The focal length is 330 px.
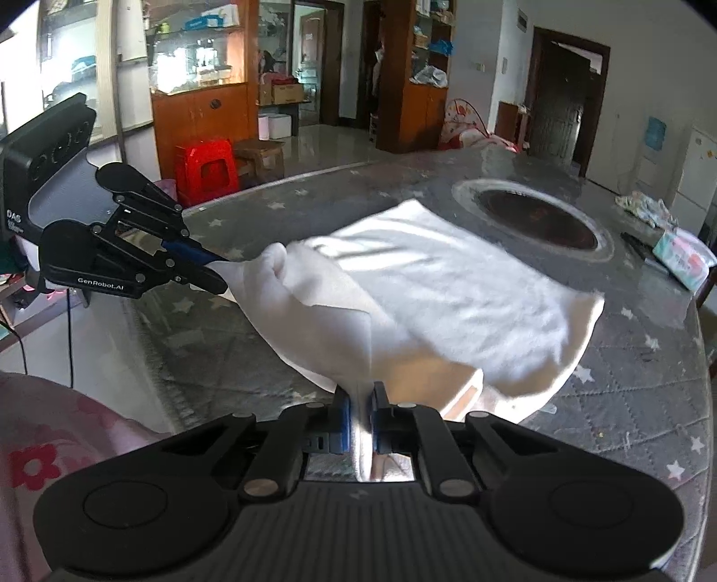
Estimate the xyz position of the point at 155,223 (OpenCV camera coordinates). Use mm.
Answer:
(-158, -68, 220)

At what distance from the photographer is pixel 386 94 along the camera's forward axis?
9.665ft

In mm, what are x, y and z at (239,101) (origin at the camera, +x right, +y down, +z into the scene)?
(-771, -1362, 1772)

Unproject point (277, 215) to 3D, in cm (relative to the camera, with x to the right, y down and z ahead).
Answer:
(-10.5, -12.3, 41.7)

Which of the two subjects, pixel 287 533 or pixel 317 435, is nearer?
pixel 287 533

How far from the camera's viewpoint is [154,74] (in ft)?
4.300

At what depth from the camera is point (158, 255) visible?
0.664 ft

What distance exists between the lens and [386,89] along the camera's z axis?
2904 millimetres

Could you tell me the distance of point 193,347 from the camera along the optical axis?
0.237m

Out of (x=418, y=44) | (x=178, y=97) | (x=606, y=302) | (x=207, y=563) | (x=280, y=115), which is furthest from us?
(x=280, y=115)

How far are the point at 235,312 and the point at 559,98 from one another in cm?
487.7

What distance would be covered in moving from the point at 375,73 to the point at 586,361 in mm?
3878

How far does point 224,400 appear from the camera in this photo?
20.4cm

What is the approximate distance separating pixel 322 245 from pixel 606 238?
517 mm

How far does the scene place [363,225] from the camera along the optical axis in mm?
383

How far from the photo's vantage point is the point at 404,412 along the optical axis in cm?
9.3

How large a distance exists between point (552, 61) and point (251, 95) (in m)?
3.919

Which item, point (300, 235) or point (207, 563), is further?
point (300, 235)

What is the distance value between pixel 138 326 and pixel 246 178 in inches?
75.71

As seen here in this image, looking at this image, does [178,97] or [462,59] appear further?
[462,59]

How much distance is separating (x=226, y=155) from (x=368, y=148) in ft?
6.957

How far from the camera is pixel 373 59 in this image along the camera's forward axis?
3.500 metres

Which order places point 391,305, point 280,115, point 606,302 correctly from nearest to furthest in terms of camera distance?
point 391,305 < point 606,302 < point 280,115
